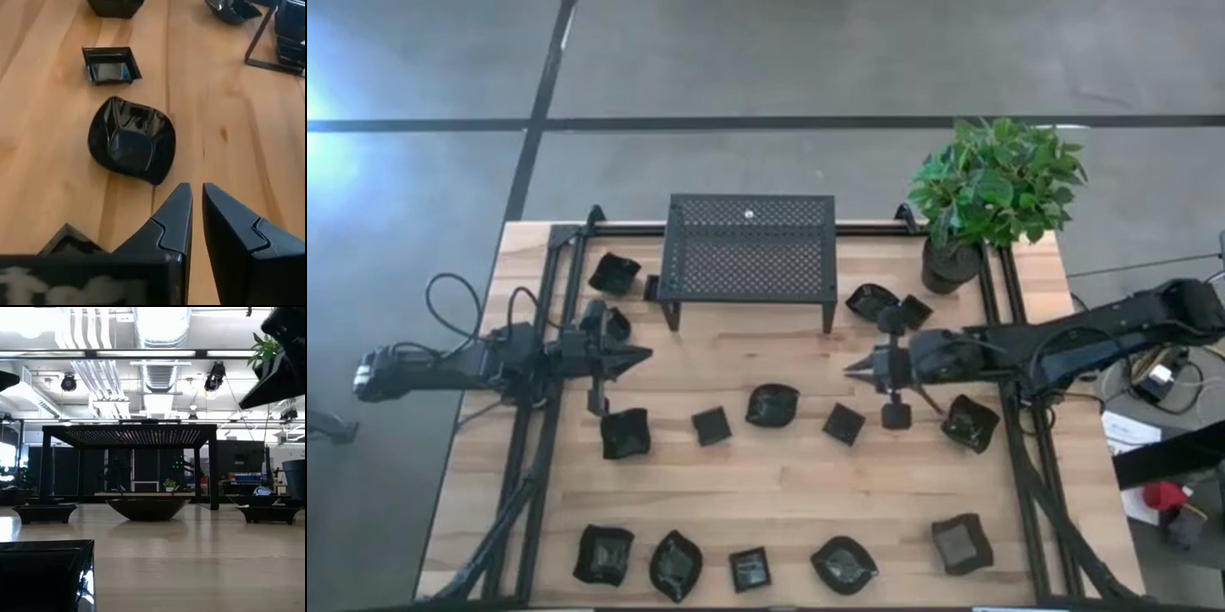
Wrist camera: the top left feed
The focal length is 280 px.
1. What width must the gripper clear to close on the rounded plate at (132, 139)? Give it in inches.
roughly 3.3 in
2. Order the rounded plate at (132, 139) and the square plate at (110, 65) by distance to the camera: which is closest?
the rounded plate
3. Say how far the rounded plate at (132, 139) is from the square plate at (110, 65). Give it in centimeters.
roughly 11.6 cm
